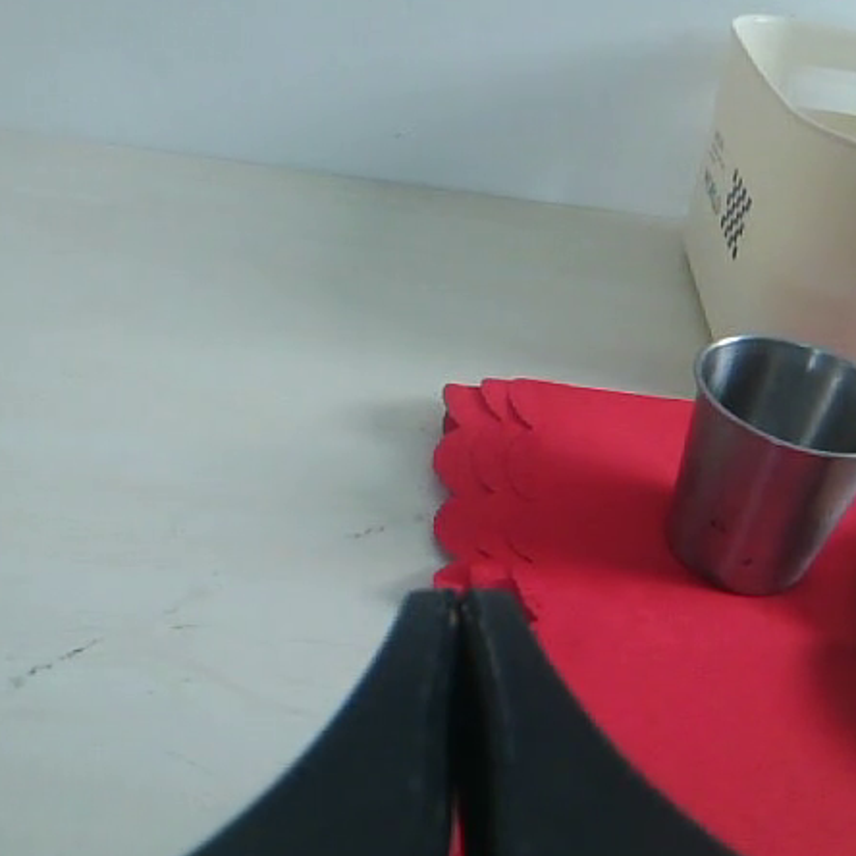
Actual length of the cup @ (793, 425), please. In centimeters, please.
I make the cup @ (793, 425) about 9.7 cm.
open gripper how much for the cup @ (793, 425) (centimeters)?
That'd be about 6.4 cm.
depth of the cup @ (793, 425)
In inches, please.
14.6 in, roughly.
